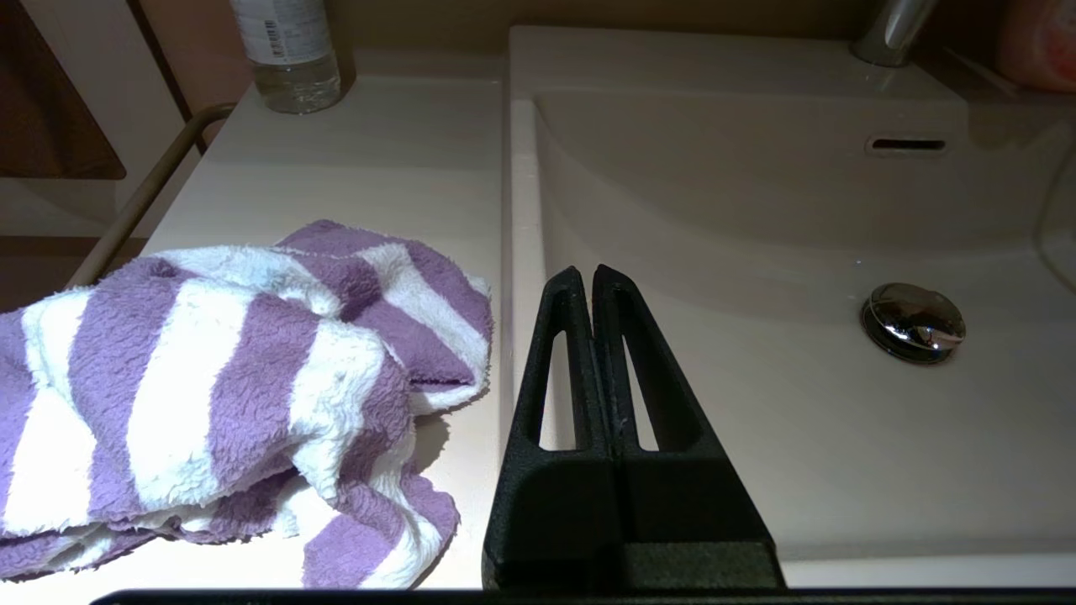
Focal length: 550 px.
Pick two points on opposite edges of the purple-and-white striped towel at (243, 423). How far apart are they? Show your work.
Actual size ~ 12.4 cm
Endpoints: (241, 539), (248, 246)
Size in the image = sqrt((248 - 241)**2 + (539 - 246)**2) = 293 px
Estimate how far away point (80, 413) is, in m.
0.182
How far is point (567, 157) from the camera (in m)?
0.412
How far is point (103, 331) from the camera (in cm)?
18.5
